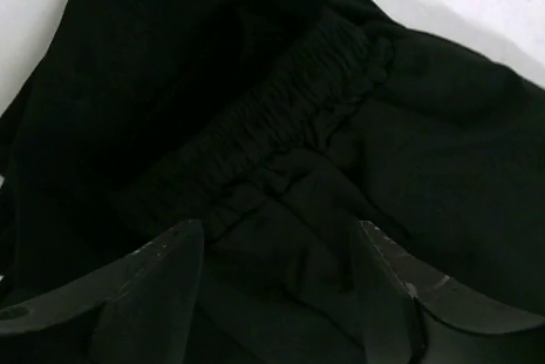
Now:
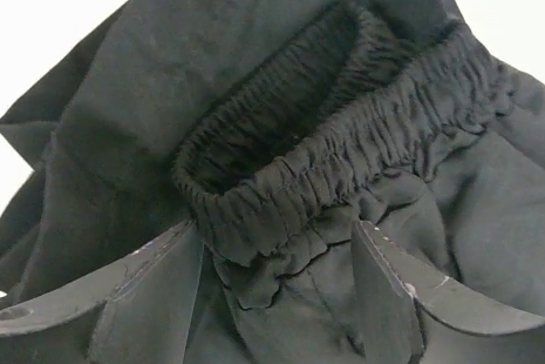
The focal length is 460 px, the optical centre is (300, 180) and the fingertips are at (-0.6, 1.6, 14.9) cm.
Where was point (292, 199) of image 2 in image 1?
[188, 184]
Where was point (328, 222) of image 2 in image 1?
[233, 196]
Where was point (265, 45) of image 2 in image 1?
[170, 56]
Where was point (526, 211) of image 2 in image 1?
[430, 162]
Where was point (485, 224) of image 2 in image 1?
[393, 180]
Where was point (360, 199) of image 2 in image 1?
[260, 175]
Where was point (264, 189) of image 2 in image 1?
[160, 180]
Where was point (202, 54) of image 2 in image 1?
[118, 74]
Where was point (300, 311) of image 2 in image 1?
[227, 268]
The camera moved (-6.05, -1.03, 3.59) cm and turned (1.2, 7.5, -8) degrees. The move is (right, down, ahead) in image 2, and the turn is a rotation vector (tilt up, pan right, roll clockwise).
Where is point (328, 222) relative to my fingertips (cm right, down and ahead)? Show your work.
In image 1: (233, 196)
Lens distortion: small
Corrected for the turn = (233, 196) rotated by (-1.2, -7.5, 8) degrees = (168, 192)
Disparity in x = 168 - 328 = -160 px
Pixels from centre = 168 - 300 = -132 px
Depth = (focal length * move right - pixels from centre * move ahead) / disparity = (460 * (-6.05) - (-132) * 3.59) / (-160) = (-2783 - (-473.88)) / (-160) = -2309.12 / (-160) = 14.4 cm
Right of the camera = (x - centre x) * depth / focal length = (328 - 300) * 14.4 / 460 = 0.9 cm
Down from the camera = (y - centre y) * depth / focal length = (222 - 180) * 14.4 / 460 = 1.3 cm
Offset = (right, down, depth) - fingertips = (0.9, 1.3, 14.4) - (-0.6, 1.6, 14.9) = (1.5, -0.3, -0.5) cm
Would closing now pinch that exact spot? yes
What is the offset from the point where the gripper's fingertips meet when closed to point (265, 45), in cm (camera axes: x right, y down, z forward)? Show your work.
In image 1: (170, 56)
Lens distortion: small
Corrected for the turn = (170, 56) rotated by (-1.2, -7.5, 8) degrees = (122, 39)
Disparity in x = 122 - 265 = -143 px
Pixels from centre = 122 - 300 = -178 px
Depth = (focal length * move right - pixels from centre * move ahead) / disparity = (460 * (-6.05) - (-178) * 3.59) / (-143) = (-2783 - (-639.02)) / (-143) = -2143.98 / (-143) = 15.0 cm
Right of the camera = (x - centre x) * depth / focal length = (265 - 300) * 15.0 / 460 = -1.1 cm
Down from the camera = (y - centre y) * depth / focal length = (45 - 180) * 15.0 / 460 = -4.4 cm
Offset = (right, down, depth) - fingertips = (-1.1, -4.4, 15.0) - (-0.6, 1.6, 14.9) = (-0.5, -6.0, 0.1) cm
Would closing now pinch that exact spot? no
